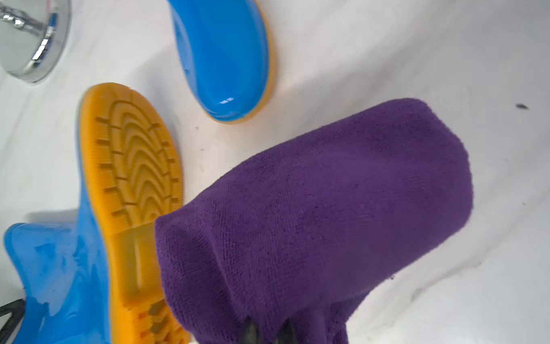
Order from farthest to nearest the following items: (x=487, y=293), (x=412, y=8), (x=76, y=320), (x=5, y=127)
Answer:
1. (x=5, y=127)
2. (x=76, y=320)
3. (x=412, y=8)
4. (x=487, y=293)

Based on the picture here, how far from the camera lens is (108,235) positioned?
0.21 meters

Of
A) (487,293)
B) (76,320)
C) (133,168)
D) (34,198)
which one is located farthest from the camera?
(34,198)

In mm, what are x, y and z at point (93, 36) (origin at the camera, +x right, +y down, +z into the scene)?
(-231, -160, 341)

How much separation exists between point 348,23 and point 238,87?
100 mm

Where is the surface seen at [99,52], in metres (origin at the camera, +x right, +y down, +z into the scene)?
(-0.219, -0.139, 0.334)

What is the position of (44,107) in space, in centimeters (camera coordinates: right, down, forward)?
(-32.1, -8.3, 37.1)

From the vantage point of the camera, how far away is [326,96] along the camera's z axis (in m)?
0.22

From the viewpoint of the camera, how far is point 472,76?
18.5cm

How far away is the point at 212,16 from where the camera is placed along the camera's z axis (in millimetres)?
205

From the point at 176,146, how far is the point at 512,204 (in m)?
0.27

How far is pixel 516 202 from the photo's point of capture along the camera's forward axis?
170 millimetres

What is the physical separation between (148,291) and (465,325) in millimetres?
229

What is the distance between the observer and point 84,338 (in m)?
0.26

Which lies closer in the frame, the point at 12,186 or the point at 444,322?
the point at 444,322

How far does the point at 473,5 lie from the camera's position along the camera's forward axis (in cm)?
18.7

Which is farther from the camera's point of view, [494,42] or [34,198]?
[34,198]

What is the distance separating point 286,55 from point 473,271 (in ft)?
0.66

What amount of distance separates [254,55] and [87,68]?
0.26 metres

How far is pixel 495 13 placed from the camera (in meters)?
0.18

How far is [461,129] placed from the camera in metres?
0.18

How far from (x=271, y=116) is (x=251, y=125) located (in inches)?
0.81
